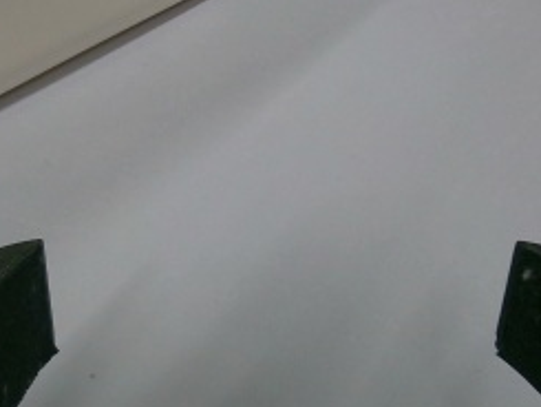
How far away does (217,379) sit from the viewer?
131 mm

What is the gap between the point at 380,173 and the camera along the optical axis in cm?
18.4

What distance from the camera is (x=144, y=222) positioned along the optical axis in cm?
17.0

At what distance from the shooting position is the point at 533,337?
89 millimetres

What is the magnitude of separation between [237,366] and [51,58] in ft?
0.55

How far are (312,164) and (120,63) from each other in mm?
118

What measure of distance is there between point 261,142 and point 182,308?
80 mm

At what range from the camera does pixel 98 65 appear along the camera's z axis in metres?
0.24

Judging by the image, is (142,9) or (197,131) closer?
(197,131)

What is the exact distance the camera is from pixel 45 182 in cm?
18.4

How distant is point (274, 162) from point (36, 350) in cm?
12.2

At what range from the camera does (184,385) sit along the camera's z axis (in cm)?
13.0

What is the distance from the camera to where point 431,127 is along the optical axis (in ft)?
0.66

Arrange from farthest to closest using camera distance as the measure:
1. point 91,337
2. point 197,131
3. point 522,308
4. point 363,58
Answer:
point 363,58 → point 197,131 → point 91,337 → point 522,308

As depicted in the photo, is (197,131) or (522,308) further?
(197,131)

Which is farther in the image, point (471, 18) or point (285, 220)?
point (471, 18)

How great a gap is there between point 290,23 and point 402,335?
0.18 metres

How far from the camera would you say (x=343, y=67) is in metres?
0.23

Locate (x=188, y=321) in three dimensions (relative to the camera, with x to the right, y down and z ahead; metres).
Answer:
(-0.025, 0.036, 0.143)

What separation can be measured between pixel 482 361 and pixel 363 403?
0.04 m

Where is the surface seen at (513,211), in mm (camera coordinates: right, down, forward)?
(82, 3, 170)

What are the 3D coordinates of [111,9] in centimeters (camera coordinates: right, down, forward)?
(-7.7, -9.3, 22.9)

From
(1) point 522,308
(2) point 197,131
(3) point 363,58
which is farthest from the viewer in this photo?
(3) point 363,58
